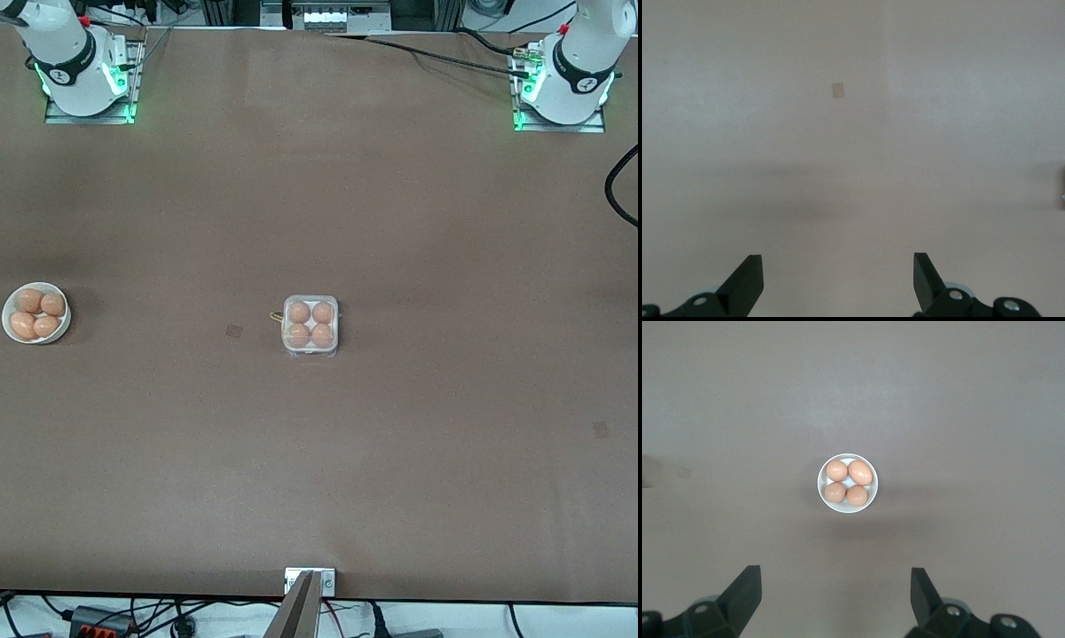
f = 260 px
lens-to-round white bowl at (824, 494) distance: 0.512 meters
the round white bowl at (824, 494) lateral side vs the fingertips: left
